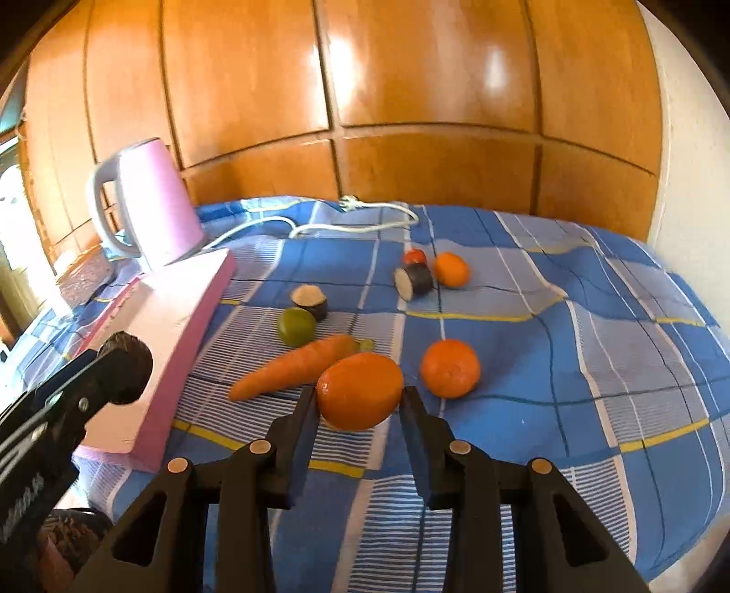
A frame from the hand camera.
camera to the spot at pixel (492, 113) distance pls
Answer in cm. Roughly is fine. 36 centimetres
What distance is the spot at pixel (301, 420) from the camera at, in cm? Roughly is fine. 9 centimetres
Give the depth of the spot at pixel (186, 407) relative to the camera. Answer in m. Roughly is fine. 0.19 metres
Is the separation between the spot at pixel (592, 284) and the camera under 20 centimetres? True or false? False
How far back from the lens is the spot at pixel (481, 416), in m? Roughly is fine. 0.16 metres
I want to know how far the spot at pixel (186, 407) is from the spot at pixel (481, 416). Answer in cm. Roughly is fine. 22 centimetres
